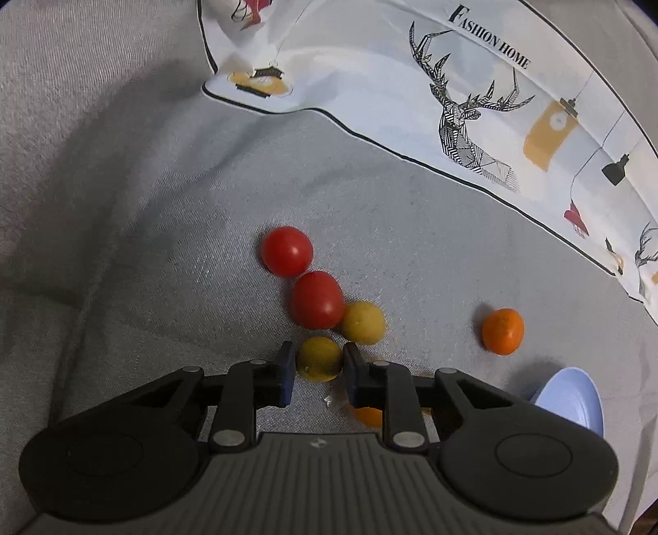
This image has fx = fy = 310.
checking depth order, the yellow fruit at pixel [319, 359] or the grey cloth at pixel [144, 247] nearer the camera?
The yellow fruit.
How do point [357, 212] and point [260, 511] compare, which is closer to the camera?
Point [260, 511].
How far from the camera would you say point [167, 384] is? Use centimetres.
8.2 centimetres.
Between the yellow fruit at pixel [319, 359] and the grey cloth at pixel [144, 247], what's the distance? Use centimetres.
13.2 centimetres.
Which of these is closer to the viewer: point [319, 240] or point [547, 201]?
Point [319, 240].
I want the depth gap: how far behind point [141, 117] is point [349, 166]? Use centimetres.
9.9 centimetres.
